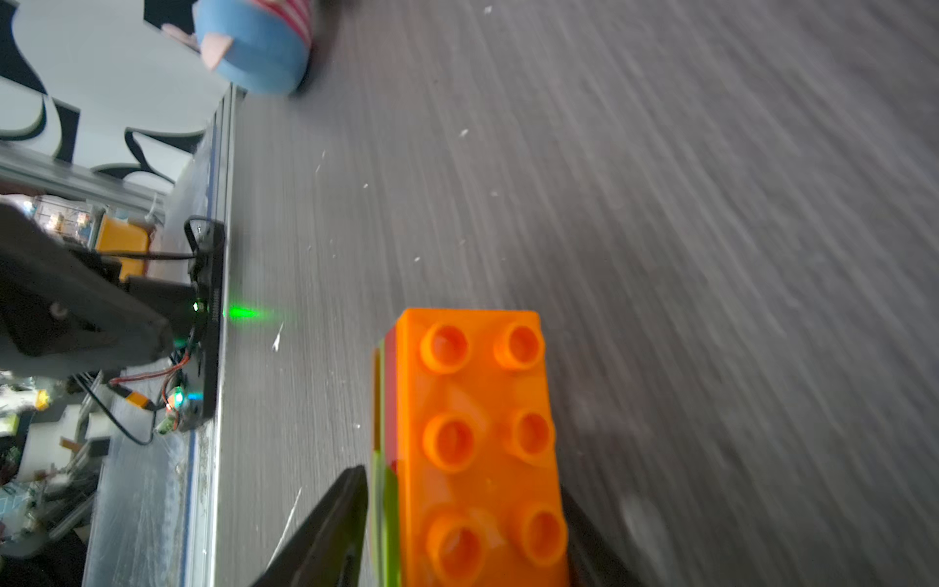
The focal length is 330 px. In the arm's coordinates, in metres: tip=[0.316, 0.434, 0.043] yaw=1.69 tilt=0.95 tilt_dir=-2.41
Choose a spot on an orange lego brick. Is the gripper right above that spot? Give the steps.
Orange lego brick: pixel (484, 529)
Spot straight below the gripper: (501, 468)
Error right in the picture ≈ 0.026 m (measured in the arm's xy plane; from this camera angle, the point appears left of the landing spot)
Error up in the picture ≈ 0.001 m
Picture right, in the arm's axes = (cos(yaw), sin(yaw)) = (cos(1.69), sin(1.69)) = (-0.119, 0.993)
Picture up, in the arm's axes = (-sin(yaw), cos(yaw)) = (-0.993, -0.119)
Move = error right · picture right + error up · picture up = 0.026 · (-0.119, 0.993) + 0.001 · (-0.993, -0.119) = (-0.004, 0.026) m
New position = tip + move = (0.316, 0.434) + (-0.004, 0.026) = (0.312, 0.460) m
Distance to move = √((-0.004)² + 0.026²) = 0.026 m
Lined up (within 0.02 m)? 0.026 ≥ 0.02, so no
